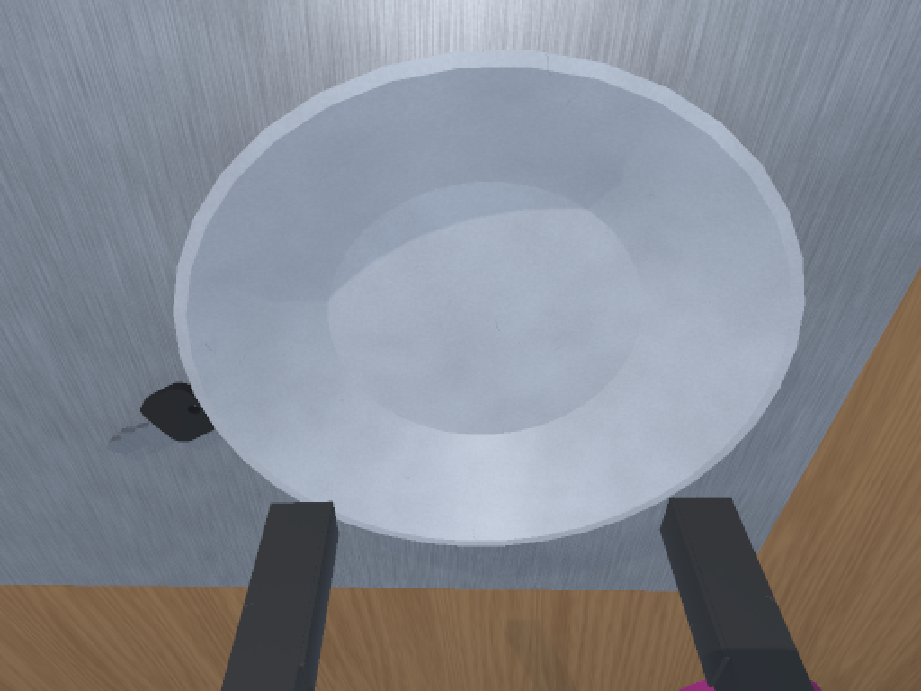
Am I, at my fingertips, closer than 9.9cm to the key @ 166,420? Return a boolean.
false

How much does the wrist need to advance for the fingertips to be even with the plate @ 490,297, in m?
0.06m in the pointing direction.

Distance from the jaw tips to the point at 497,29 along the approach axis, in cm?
7cm more.

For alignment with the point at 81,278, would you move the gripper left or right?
Going by the photo, left.

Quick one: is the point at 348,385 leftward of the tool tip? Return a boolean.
true

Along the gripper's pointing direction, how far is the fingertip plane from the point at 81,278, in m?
Estimated 0.07m.

